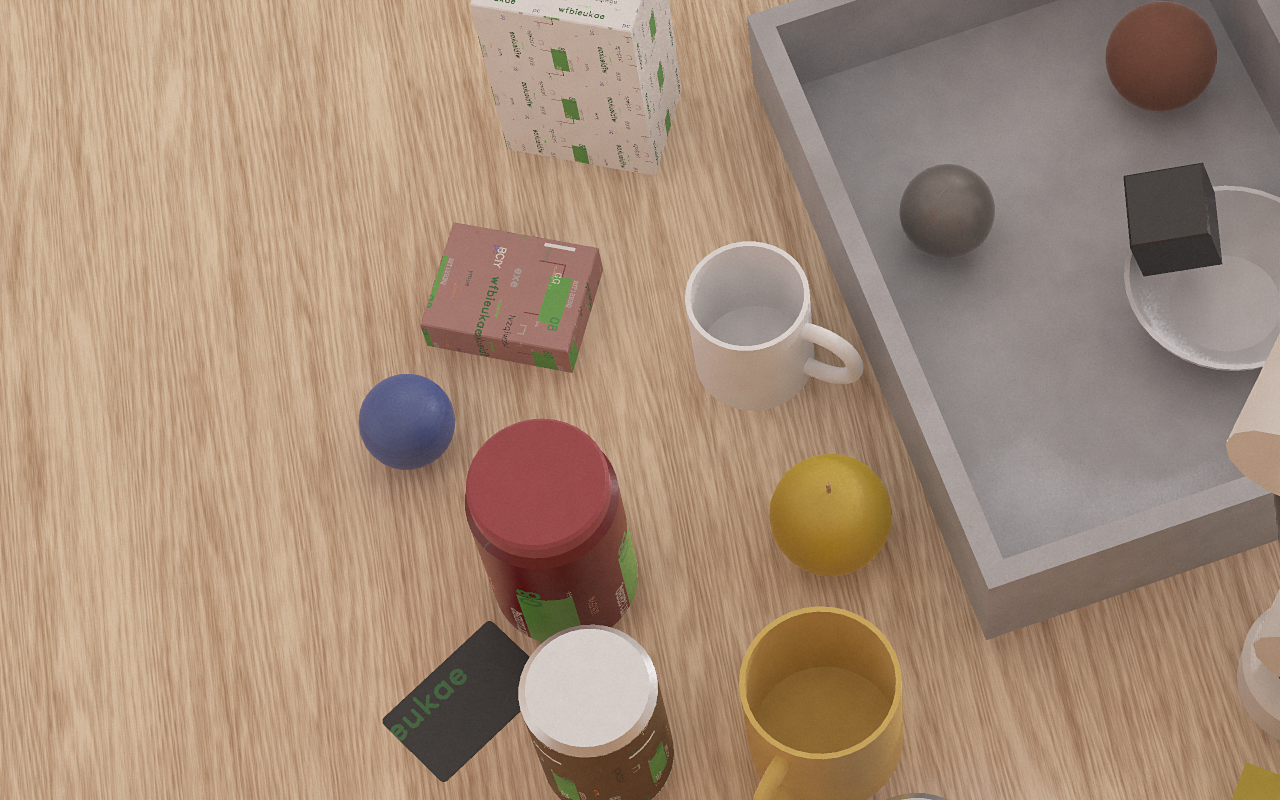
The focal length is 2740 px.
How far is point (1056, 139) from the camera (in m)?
1.69
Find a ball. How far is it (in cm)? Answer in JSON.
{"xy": [1161, 56], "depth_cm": 163.5}
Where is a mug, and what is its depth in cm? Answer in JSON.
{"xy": [756, 313], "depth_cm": 165.2}
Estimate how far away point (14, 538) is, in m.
1.64
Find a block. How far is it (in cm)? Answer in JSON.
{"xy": [1172, 219], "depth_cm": 155.8}
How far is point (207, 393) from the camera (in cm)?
166.7
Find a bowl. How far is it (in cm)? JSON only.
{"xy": [1222, 296], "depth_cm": 162.4}
